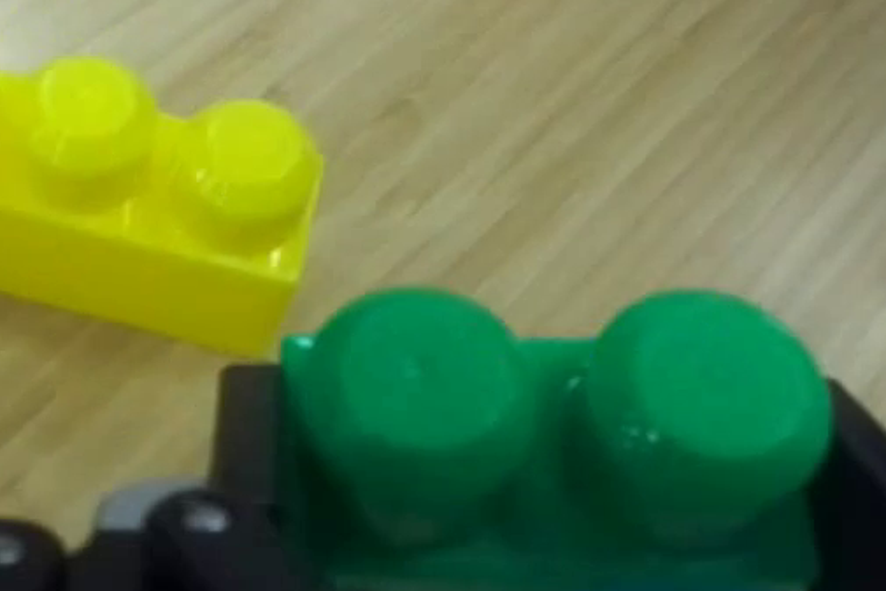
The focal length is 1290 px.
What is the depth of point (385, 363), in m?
0.137
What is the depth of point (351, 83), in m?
0.321
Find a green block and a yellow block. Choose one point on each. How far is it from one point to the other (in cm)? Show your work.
Green block: at (530, 476), depth ≈ 14.5 cm
Yellow block: at (16, 181), depth ≈ 24.6 cm
Gap in the image plane ≈ 9.1 cm
Depth gap = 24.6 - 14.5 = 10.1 cm
Distance = sqrt(gap in the image plane^2 + depth gap^2) = sqrt(9.1^2 + 10.1^2) = 13.6 cm
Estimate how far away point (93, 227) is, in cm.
24.6
